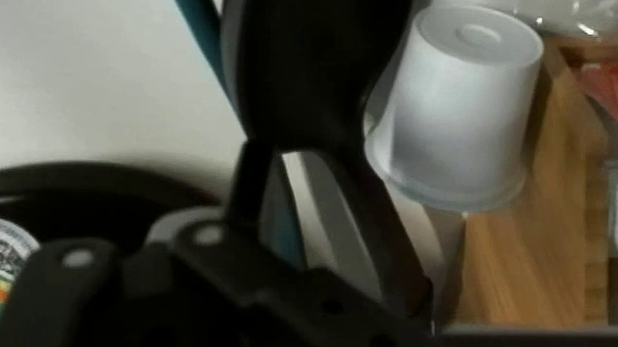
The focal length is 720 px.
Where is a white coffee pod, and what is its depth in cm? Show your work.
Position in the image: (446, 136)
Opposite edges: (438, 208), (467, 7)
Size in pixels = √((467 − 438)² + (208 − 7)²) = 203 px
True size ≈ 5.9 cm
Depth = focal length × true size / size in pixels = 720 × 5.9 / 203 = 20.9 cm
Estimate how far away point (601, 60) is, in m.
0.223
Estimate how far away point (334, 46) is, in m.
0.182
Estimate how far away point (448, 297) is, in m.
0.314
